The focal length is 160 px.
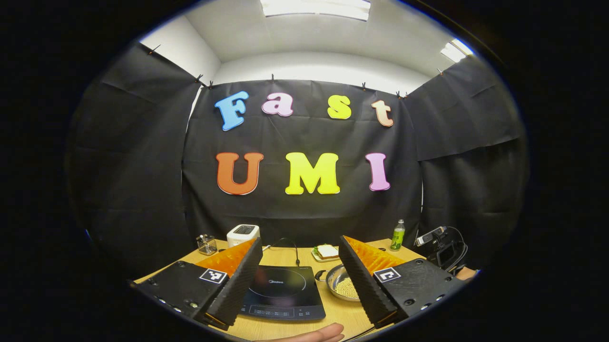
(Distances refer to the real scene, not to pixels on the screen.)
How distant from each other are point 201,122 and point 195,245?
1033 mm

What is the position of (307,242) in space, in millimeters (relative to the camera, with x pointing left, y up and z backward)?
(-23, -507, -881)

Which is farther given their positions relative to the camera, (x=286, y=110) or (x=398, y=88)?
(x=398, y=88)

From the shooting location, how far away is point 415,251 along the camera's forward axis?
76.9 cm

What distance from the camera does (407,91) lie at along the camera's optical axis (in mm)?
1271

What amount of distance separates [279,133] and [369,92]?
97.4 centimetres

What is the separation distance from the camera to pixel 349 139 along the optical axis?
1.046 meters

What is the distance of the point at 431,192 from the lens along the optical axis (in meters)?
0.830

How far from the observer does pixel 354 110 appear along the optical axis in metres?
1.094

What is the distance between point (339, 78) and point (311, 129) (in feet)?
2.798

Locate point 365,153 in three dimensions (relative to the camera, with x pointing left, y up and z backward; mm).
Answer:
(-439, 163, -1021)

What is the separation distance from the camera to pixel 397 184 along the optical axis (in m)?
0.944

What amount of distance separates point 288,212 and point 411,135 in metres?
1.205

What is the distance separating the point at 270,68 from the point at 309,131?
46.89 inches

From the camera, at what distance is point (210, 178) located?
0.852m

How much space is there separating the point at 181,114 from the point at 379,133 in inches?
61.12

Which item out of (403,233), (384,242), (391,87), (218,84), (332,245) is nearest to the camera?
(403,233)

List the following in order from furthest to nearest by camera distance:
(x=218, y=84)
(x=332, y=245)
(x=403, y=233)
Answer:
(x=218, y=84) → (x=332, y=245) → (x=403, y=233)

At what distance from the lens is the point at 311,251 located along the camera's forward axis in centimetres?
72.8

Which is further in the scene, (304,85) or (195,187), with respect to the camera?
(304,85)

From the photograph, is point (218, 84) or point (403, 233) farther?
point (218, 84)

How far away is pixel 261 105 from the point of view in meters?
1.017

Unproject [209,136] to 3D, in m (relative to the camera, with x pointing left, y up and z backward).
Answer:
(0.676, 0.297, -0.905)
